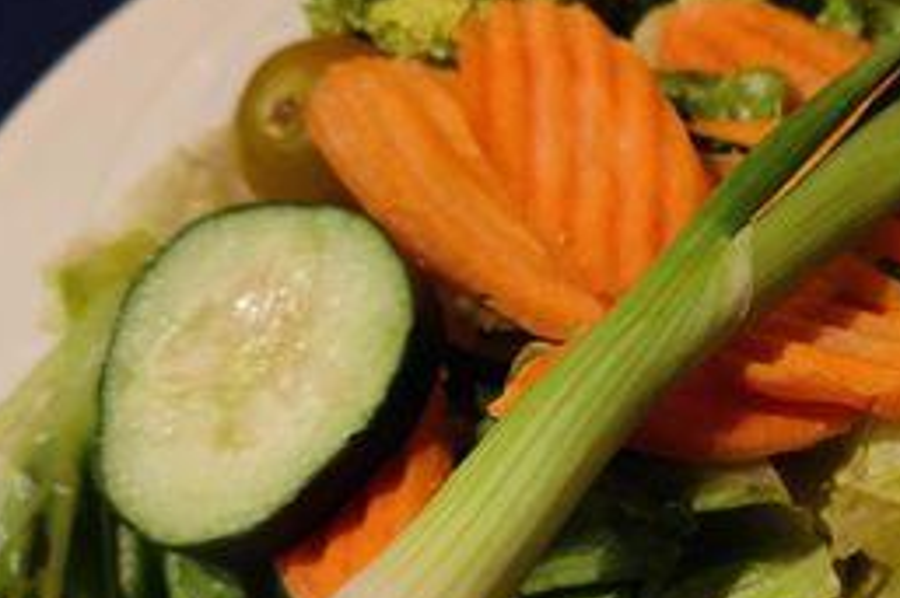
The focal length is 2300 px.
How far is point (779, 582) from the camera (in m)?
0.292
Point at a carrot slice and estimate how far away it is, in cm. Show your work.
Position in the image: (709, 414)
Endpoints: (506, 389), (849, 428)
Span in pixels = sqrt((849 - 506)^2 + (428 - 389)^2) = 345 px
Actual span: about 4.3 cm
Distance = focal length * actual span / span in pixels = 2300 * 4.3 / 345 = 28.7 cm
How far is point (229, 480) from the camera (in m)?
0.289
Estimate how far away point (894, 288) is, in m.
0.297
